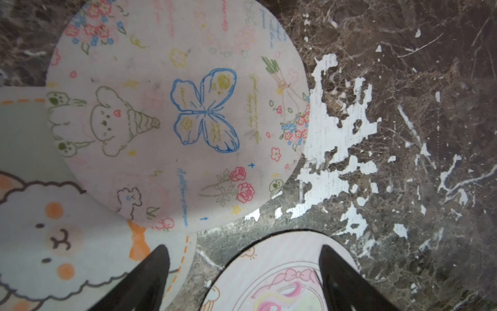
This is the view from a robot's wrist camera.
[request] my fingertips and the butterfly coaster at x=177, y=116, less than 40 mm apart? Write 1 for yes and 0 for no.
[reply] 0
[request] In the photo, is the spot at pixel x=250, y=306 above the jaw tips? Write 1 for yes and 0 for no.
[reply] 0
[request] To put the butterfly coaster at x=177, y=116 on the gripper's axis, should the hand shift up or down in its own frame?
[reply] up
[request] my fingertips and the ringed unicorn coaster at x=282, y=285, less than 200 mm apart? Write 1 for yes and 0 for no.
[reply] 1
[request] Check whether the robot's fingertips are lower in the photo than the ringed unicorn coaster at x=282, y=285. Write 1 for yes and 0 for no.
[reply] 0
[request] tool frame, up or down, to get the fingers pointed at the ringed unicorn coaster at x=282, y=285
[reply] down
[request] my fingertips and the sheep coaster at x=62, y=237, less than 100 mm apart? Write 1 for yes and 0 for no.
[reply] 0
